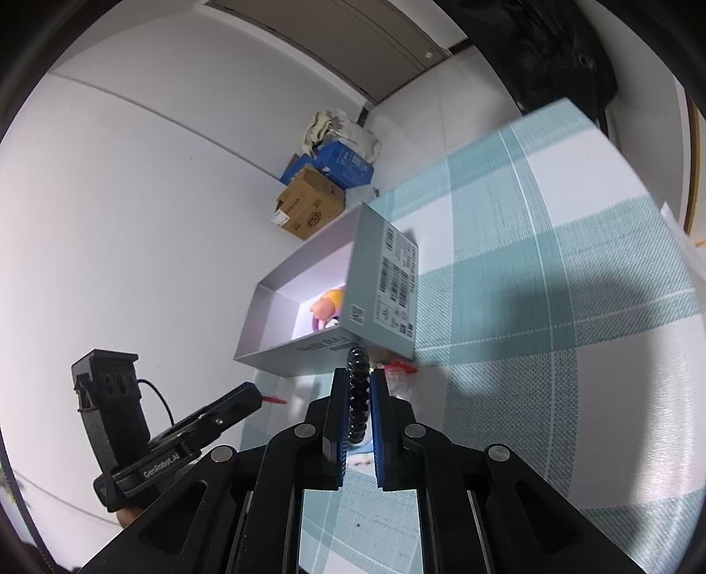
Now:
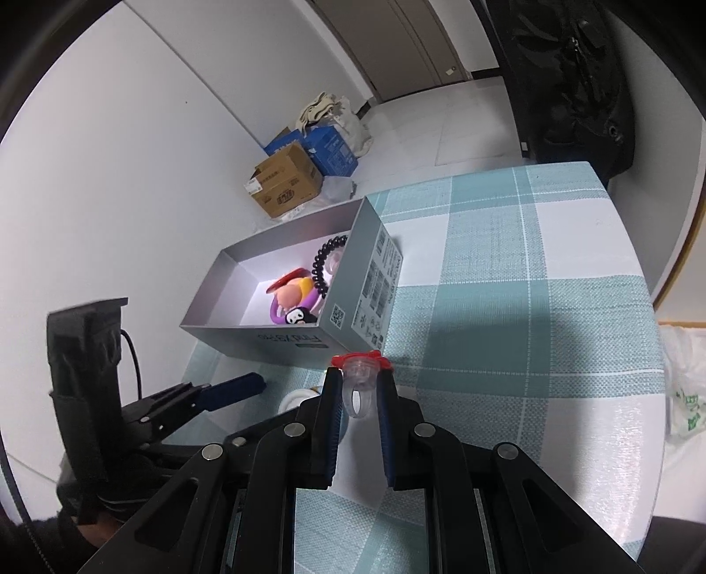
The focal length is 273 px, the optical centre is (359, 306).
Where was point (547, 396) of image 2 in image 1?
[574, 345]
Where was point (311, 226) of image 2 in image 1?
[328, 241]
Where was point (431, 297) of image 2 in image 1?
[449, 277]
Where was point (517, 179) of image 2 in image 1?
[505, 140]
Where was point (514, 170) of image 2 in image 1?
[500, 132]
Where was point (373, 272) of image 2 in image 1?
[388, 267]
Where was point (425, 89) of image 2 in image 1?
[413, 79]
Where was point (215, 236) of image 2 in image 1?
[257, 274]
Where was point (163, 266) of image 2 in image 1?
[214, 312]
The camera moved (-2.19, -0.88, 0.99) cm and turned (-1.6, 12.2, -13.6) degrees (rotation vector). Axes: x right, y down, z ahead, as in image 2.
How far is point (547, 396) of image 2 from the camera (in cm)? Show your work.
Match in image 1: (574, 345)
Lens distortion: too large to triangulate
Estimated depth: about 10.5 cm
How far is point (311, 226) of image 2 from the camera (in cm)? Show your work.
Match in image 1: (328, 241)
Lens distortion: small
Corrected for the turn = (328, 241) rotated by (1.6, -12.2, 13.6) degrees = (285, 217)
Parallax in x = 285 - 311 = -26 px
Pixels from centre = 285 - 359 = -74 px
Depth = (focal length * move right - pixels from centre * move ahead) / parallax = (273 * (-2.19) - (-74) * 0.99) / (-26) = (-597.87 - (-73.26)) / (-26) = -524.61 / (-26) = 20.2 cm
